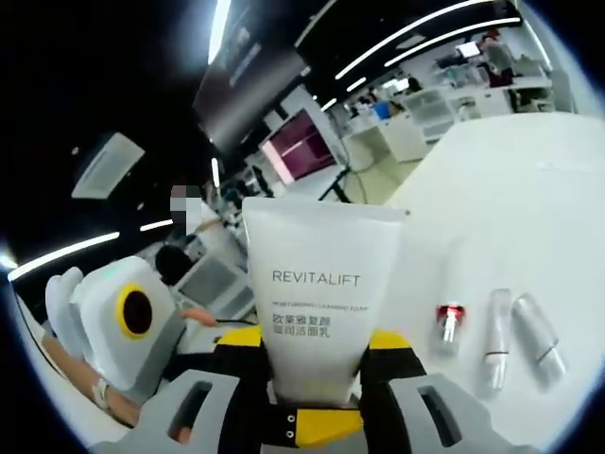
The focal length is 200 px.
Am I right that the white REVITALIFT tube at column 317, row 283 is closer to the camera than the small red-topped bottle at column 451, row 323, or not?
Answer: yes
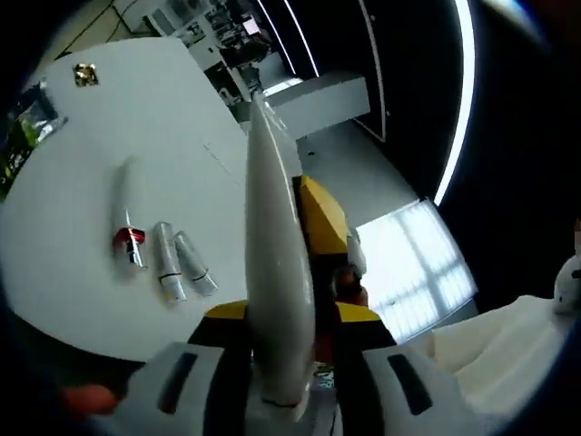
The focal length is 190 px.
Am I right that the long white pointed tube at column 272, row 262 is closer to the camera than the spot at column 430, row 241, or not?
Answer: yes
